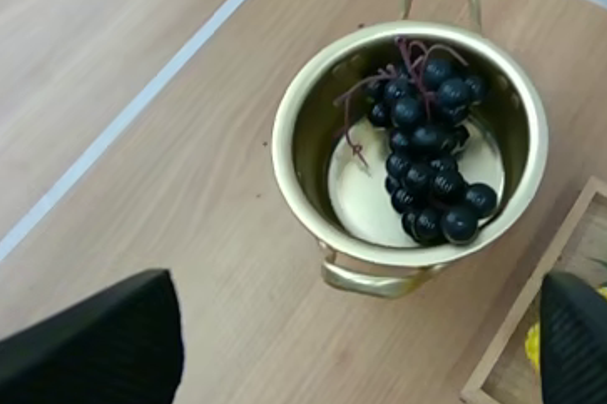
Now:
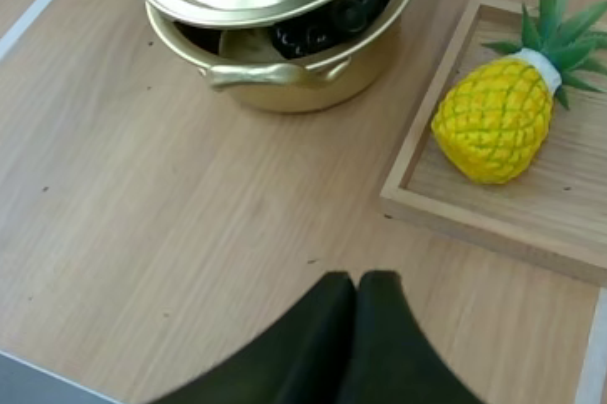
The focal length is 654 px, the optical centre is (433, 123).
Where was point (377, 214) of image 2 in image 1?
[452, 394]
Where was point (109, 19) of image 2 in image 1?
[230, 104]
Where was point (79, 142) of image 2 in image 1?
[187, 241]
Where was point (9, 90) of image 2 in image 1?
[130, 165]
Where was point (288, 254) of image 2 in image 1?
out of view
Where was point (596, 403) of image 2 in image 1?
out of view
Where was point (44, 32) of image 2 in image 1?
[168, 105]
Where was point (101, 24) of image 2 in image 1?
[222, 109]
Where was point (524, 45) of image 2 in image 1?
out of view
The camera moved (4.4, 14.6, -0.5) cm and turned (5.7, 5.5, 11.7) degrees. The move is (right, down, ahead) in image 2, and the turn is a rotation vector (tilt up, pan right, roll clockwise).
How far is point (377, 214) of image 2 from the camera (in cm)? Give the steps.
Same point in image 1: (452, 394)
Lens distortion: small
With the camera's turn undone = (452, 394) rotated by (-5.7, -5.5, -11.7) degrees = (453, 469)
Disparity in y = 469 − 214 = 255 px
Pixels from centre = 469 − 123 = 346 px
Depth = (focal length × move down − pixels from centre × move ahead) / disparity = (654 × 14.6 − 346 × (-0.5)) / 255 = (9548.4 − (-173)) / 255 = 9721.4 / 255 = 38.1 cm
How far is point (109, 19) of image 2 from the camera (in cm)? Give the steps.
Same point in image 1: (230, 104)
Lens distortion: small
With the camera's turn undone = (230, 104) rotated by (-5.7, -5.5, -11.7) degrees = (165, 219)
Disparity in y = 219 − 19 = 200 px
Pixels from centre = 219 − 123 = 96 px
Depth = (focal length × move down − pixels from centre × move ahead) / disparity = (654 × 14.6 − 96 × (-0.5)) / 200 = (9548.4 − (-48)) / 200 = 9596.4 / 200 = 48.0 cm
